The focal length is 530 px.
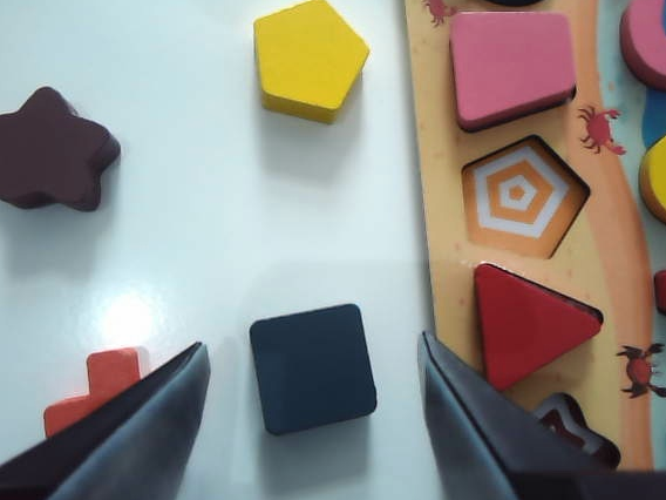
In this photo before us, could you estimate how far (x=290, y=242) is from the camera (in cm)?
17.2

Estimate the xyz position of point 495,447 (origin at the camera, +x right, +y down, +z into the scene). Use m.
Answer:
(0.021, 0.025, 0.068)

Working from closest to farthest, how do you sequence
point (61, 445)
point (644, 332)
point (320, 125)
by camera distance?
point (61, 445) < point (644, 332) < point (320, 125)

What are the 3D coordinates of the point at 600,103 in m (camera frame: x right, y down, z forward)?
(0.081, -0.044, 0.162)

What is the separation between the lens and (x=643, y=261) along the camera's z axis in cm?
15.6

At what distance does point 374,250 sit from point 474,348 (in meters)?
0.044

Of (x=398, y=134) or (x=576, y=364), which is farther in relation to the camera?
(x=398, y=134)

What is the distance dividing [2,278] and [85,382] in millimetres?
39

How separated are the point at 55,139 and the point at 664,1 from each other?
184mm

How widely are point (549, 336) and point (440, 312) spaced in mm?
32

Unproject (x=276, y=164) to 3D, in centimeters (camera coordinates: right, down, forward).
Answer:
(-1.8, -2.8, 17.4)

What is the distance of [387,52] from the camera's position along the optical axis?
18.3 centimetres

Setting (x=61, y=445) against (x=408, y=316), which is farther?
(x=408, y=316)

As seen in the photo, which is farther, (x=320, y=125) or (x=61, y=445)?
(x=320, y=125)

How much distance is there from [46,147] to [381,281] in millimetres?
106

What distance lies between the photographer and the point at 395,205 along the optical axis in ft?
0.574

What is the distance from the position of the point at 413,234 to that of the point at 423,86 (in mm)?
49

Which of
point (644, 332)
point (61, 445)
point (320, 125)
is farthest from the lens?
point (320, 125)

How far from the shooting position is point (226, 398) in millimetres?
167

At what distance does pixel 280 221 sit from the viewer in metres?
0.172

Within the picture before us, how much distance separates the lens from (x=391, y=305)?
0.563ft

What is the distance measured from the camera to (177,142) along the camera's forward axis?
0.171 meters

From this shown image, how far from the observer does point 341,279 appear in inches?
6.76
